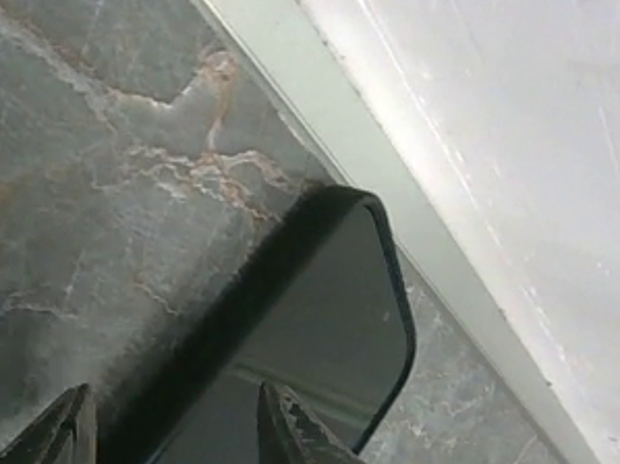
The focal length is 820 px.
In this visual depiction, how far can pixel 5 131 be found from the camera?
12.9 cm

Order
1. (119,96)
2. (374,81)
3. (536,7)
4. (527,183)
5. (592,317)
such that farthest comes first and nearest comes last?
(592,317) → (527,183) → (374,81) → (536,7) → (119,96)

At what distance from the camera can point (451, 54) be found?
211 millimetres

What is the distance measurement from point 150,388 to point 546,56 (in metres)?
0.116

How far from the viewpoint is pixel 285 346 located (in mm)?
190

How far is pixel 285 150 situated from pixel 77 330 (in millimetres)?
68

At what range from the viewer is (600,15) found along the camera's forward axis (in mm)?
178

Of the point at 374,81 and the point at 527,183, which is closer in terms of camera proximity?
the point at 374,81

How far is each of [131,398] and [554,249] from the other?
0.597 feet

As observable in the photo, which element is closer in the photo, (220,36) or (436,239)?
(220,36)

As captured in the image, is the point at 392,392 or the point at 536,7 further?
the point at 392,392

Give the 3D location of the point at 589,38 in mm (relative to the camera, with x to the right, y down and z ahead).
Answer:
(58, -40, 186)

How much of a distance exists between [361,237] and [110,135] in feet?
0.253

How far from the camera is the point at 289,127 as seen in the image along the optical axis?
0.630 feet

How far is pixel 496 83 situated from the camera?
0.215 metres

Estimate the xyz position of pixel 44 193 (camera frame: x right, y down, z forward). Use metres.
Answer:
(-0.046, -0.007, 0.137)

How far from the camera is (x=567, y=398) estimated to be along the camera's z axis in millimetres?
476

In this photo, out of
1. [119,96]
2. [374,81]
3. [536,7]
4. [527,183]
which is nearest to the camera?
[119,96]

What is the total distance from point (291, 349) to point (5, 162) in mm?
87

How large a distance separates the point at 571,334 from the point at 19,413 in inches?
11.42

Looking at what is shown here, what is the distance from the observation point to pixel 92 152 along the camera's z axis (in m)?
0.145

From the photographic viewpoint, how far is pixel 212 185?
6.85 inches

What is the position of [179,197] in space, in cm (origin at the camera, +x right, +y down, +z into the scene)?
(-2.7, -0.7, 16.6)
